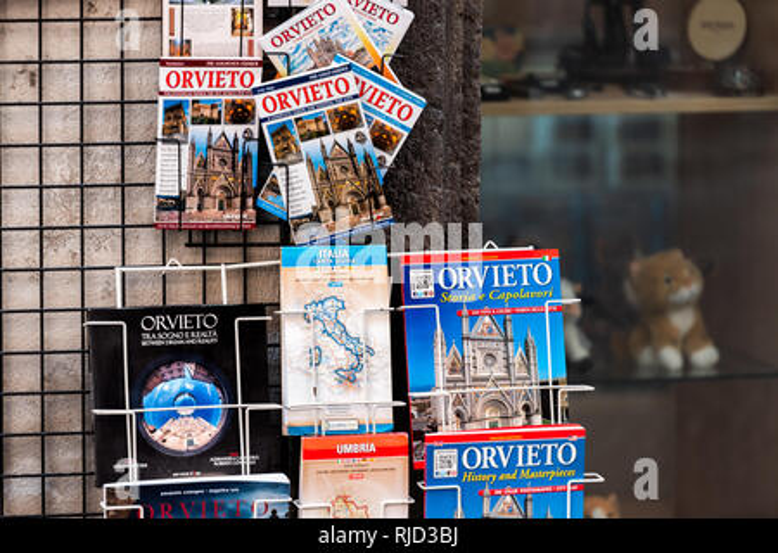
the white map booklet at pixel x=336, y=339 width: 0.11 meters
